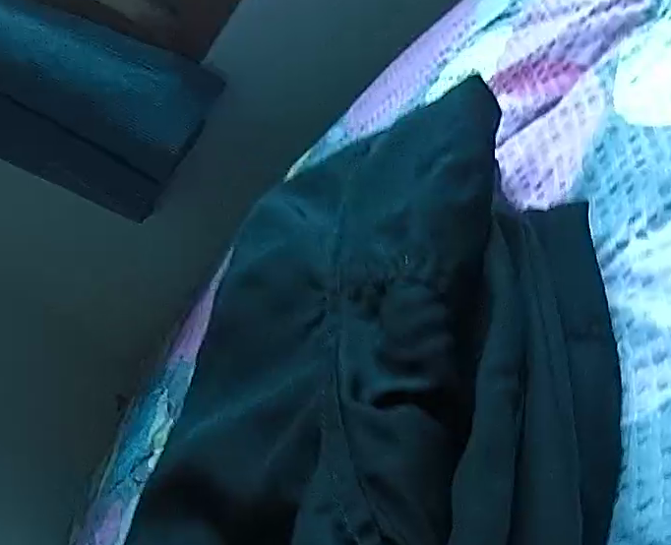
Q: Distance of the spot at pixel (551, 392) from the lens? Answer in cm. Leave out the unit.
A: 14.0
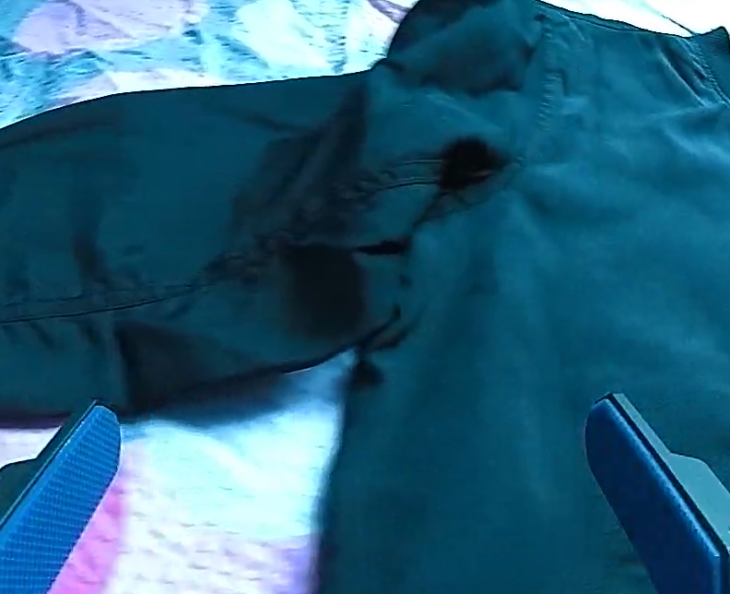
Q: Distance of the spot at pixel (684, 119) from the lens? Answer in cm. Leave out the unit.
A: 29.4
